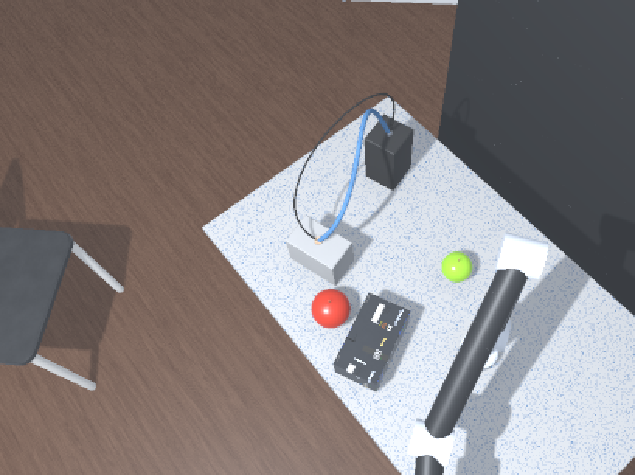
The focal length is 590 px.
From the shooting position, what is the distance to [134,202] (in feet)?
8.44

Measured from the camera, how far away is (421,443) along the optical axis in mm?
936

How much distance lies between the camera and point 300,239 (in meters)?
1.27

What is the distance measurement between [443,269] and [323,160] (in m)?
0.42

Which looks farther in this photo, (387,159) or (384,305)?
(387,159)

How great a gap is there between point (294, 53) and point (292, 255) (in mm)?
1783

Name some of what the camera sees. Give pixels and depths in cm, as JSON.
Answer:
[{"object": "box", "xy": [371, 342], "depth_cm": 118.8}]

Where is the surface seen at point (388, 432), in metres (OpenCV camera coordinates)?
(0.143, 0.388, 1.179)

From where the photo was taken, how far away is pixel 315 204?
1.42 meters

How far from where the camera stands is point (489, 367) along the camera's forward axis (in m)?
1.20

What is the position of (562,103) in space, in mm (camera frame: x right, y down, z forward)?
(578, -316, 1359)

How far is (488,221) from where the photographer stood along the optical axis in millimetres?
1358

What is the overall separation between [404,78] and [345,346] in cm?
185.0

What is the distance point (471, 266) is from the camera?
1263 mm

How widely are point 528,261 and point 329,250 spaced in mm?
483

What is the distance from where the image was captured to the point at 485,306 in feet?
2.97
